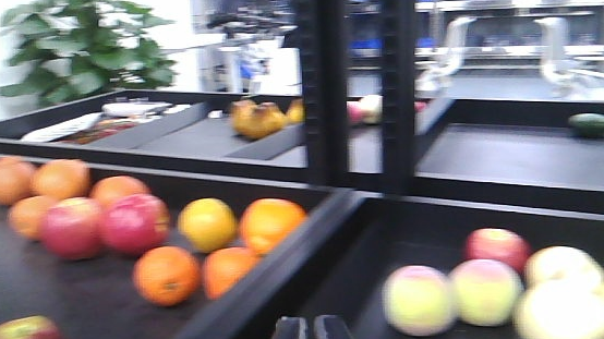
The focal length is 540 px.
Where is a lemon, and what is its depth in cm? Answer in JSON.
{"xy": [207, 224], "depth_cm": 79.6}
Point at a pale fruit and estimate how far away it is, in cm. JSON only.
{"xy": [562, 318], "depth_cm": 52.9}
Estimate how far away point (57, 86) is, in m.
2.818
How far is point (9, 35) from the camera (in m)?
2.803
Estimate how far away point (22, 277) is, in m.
0.785
